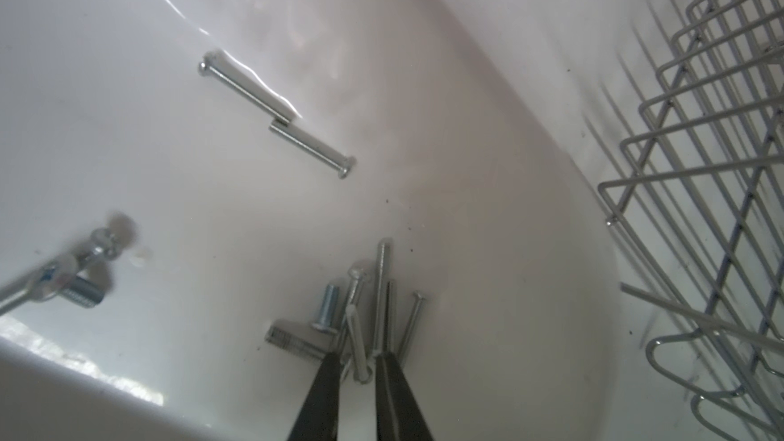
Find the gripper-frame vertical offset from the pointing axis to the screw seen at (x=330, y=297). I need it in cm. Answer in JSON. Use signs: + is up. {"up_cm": 0.3}
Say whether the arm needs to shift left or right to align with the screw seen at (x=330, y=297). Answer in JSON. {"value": "left"}
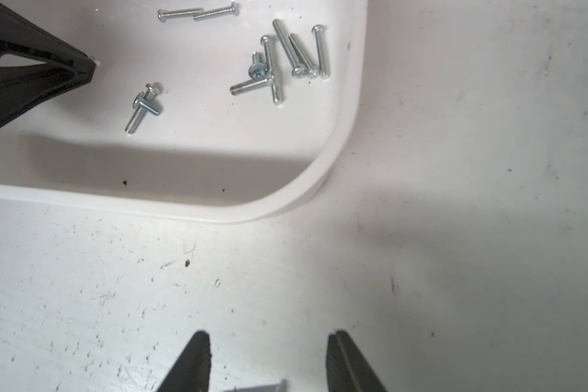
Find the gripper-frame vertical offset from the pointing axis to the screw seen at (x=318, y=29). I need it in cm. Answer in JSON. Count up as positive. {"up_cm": 7.6}
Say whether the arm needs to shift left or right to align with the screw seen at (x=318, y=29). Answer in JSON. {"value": "right"}
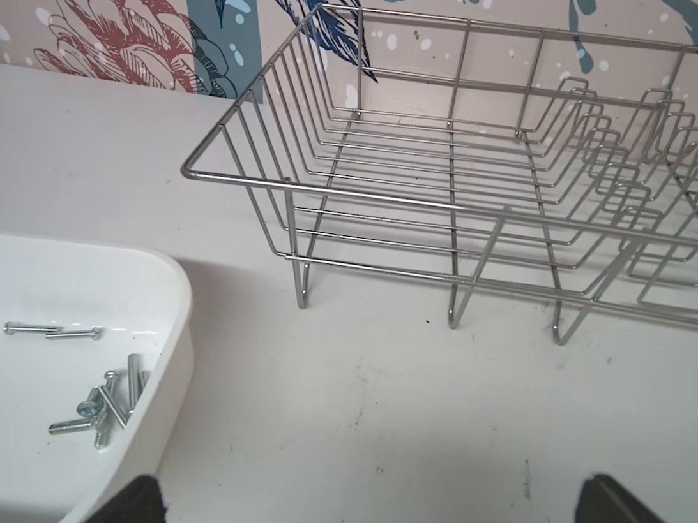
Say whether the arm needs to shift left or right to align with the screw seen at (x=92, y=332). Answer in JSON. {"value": "left"}
